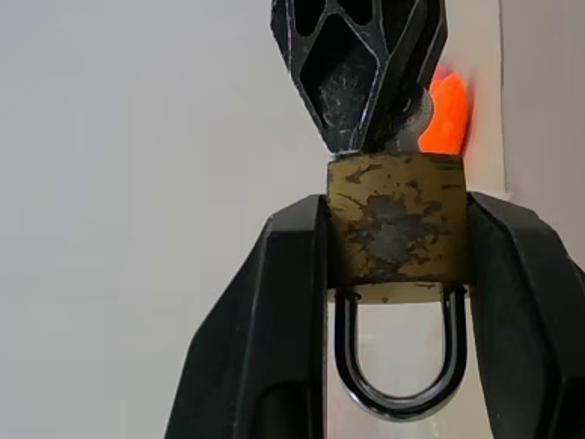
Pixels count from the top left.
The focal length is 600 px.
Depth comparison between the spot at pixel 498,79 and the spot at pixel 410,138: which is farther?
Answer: spot at pixel 498,79
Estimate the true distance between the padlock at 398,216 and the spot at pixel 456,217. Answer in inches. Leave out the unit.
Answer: 0.4
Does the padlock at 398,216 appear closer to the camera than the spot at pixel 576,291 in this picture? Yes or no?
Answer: no
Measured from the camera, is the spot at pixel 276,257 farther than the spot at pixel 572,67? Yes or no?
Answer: no
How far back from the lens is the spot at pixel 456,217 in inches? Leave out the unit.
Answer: 3.6
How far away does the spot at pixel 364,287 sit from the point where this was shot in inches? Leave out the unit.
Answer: 3.6
